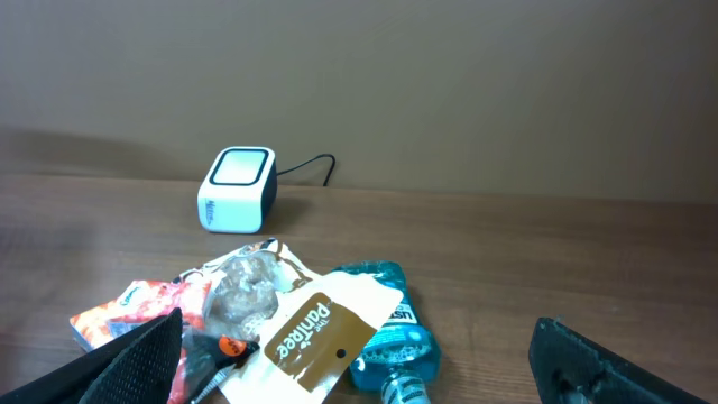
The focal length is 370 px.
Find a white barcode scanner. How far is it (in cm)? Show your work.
Position in the image: (238, 190)
Endpoints: (199, 190), (276, 190)
Span in pixels = 276 − 199 = 77 px
Physical span ≈ 10.6 cm
Depth = focal length × physical span ÷ span in pixels = 370 × 10.6 ÷ 77 = 50.9 cm
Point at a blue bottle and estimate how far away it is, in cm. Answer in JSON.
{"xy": [393, 368], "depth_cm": 26.8}
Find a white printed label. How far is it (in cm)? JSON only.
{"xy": [402, 315], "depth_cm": 30.6}
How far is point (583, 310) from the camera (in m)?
0.36
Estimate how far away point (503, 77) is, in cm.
52.9
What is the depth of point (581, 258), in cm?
44.4
